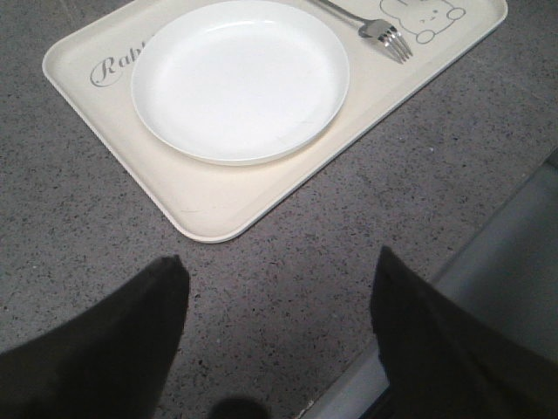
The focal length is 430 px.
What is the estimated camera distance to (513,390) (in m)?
0.064

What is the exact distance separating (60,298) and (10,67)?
24.6cm

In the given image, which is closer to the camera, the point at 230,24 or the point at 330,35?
the point at 330,35

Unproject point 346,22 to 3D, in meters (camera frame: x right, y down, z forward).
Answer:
(0.065, -0.163, 0.419)

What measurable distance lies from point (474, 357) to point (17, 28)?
508 millimetres

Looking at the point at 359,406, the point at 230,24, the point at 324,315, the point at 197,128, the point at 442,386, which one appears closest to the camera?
the point at 442,386

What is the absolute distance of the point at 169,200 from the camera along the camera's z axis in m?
0.324

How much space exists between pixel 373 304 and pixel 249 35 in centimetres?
34.7

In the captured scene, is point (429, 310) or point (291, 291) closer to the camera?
point (429, 310)

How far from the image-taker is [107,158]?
1.146 feet

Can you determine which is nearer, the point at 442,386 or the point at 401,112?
the point at 442,386

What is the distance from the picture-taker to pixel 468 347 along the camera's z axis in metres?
0.075

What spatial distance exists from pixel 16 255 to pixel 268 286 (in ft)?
0.602

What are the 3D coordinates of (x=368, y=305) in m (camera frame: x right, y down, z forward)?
(0.058, 0.076, 0.281)

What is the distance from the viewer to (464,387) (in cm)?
7.3

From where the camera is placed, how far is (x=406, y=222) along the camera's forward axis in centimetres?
31.1

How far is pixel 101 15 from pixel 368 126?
0.983 ft

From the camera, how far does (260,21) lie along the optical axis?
0.410 metres

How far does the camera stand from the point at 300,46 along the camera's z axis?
1.301 feet

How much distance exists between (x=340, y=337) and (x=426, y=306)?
197 mm

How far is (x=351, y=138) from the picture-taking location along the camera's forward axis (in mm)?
343

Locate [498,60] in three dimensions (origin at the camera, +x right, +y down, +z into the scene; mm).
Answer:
(197, -116, 388)

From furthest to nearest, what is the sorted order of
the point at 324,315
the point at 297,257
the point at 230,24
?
the point at 230,24 > the point at 297,257 > the point at 324,315
